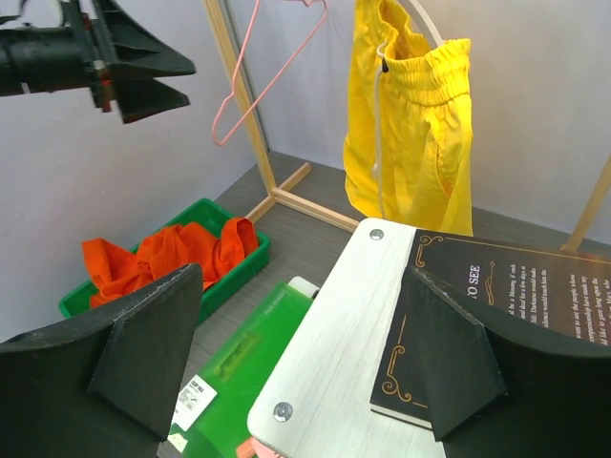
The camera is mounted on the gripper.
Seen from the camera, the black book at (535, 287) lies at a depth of 24.7 cm.
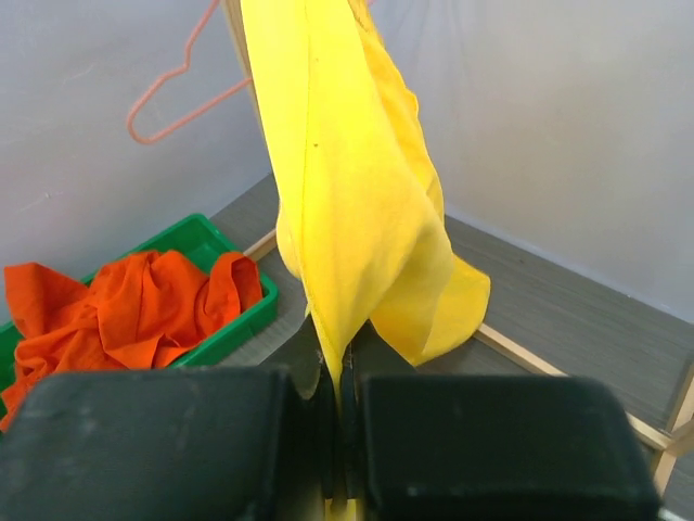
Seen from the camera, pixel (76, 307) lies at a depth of 57.8 cm.
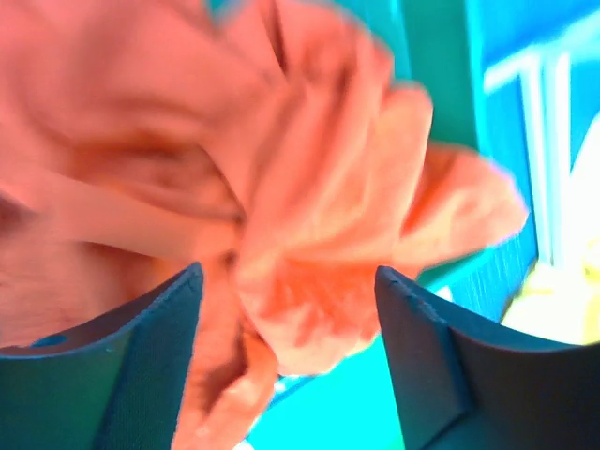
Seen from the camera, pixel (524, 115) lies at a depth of 38.4 cm.
